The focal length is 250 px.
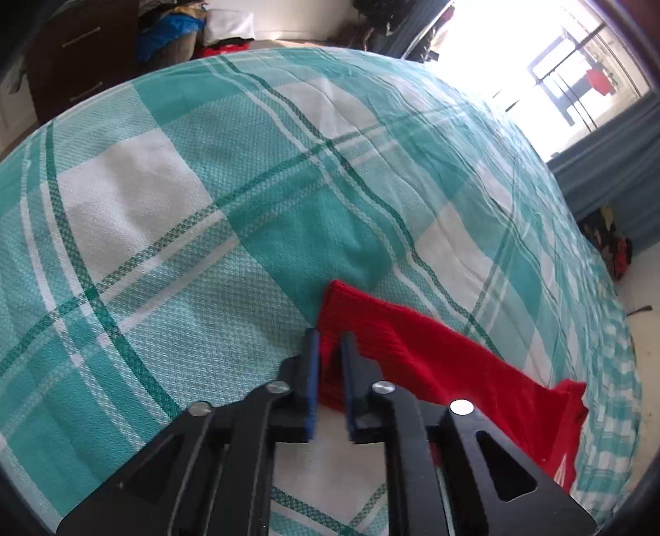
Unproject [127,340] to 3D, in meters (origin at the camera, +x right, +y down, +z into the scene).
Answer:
(-0.079, 0.027, 0.076)

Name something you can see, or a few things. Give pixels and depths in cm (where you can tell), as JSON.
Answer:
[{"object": "bedspread", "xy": [206, 205], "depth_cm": 11.2}, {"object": "dark dresser", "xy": [78, 54]}, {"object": "bright window", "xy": [536, 54]}]

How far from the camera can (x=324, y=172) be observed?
152 mm

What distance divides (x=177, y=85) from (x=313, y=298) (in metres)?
0.188

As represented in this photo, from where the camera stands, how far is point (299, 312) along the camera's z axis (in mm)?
116

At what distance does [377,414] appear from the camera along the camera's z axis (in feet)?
0.230

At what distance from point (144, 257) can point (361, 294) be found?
10.6 cm

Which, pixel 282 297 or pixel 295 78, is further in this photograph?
pixel 295 78

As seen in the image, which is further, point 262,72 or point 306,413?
point 262,72

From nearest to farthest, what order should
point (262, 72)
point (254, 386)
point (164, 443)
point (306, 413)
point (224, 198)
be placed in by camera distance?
point (164, 443), point (306, 413), point (254, 386), point (224, 198), point (262, 72)

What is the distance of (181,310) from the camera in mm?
93

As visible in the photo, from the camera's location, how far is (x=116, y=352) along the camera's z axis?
0.071 meters

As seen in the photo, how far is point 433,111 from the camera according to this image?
0.277 m

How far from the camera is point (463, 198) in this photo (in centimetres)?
21.8

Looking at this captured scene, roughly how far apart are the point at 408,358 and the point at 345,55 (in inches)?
15.27

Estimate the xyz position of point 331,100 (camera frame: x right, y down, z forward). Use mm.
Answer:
(4, -151, 186)

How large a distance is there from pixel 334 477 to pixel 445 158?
0.937 ft

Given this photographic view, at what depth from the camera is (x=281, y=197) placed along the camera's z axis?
0.133m
